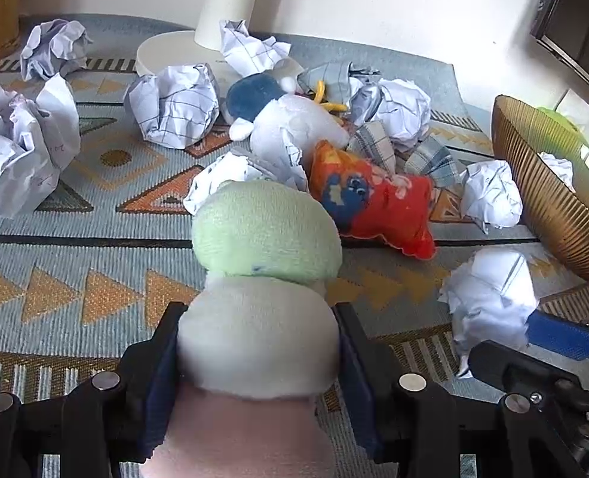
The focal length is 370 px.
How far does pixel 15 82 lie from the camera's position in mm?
206

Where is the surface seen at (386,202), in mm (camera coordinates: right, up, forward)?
(50, 19, 196)

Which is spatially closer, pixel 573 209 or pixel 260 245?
pixel 260 245

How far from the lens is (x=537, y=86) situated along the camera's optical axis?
0.517 meters

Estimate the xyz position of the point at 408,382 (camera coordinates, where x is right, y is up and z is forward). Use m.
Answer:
(0.028, -0.034, 0.080)

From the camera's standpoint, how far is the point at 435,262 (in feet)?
0.707

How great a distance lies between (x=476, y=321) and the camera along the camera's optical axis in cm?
15.5

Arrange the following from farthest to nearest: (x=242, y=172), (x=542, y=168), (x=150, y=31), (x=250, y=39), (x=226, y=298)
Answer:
1. (x=150, y=31)
2. (x=250, y=39)
3. (x=542, y=168)
4. (x=242, y=172)
5. (x=226, y=298)

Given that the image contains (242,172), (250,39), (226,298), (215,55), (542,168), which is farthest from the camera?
(215,55)

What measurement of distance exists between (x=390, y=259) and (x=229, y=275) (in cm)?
12.0

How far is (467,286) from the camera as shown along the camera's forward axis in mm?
161

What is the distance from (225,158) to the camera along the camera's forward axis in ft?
0.497

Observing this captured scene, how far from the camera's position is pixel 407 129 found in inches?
9.61

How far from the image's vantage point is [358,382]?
8.6 centimetres

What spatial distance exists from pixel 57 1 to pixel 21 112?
276 mm

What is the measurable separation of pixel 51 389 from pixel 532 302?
0.203 m

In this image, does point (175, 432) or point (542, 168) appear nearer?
point (175, 432)

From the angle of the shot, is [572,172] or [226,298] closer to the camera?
[226,298]

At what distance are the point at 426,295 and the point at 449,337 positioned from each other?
28 millimetres

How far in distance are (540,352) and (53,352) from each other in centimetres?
25.8

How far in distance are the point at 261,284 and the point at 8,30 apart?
33.6 centimetres

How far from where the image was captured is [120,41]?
0.291 m

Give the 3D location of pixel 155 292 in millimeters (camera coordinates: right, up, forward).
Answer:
(-57, -23, 144)
